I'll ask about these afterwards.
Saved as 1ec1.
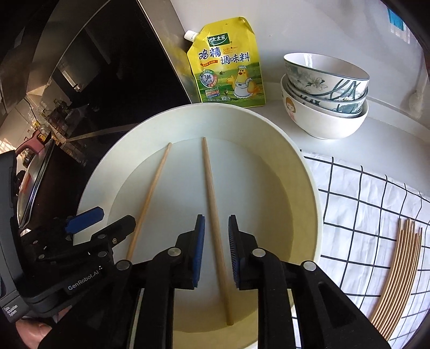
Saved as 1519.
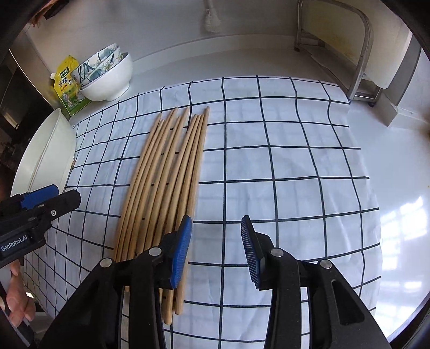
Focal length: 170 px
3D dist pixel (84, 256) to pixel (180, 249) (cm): 18
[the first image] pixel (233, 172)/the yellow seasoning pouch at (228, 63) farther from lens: yellow seasoning pouch at (228, 63)
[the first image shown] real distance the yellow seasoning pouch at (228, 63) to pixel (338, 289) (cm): 32
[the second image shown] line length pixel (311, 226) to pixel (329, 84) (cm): 20
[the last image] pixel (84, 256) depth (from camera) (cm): 15
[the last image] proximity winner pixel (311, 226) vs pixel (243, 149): pixel (311, 226)
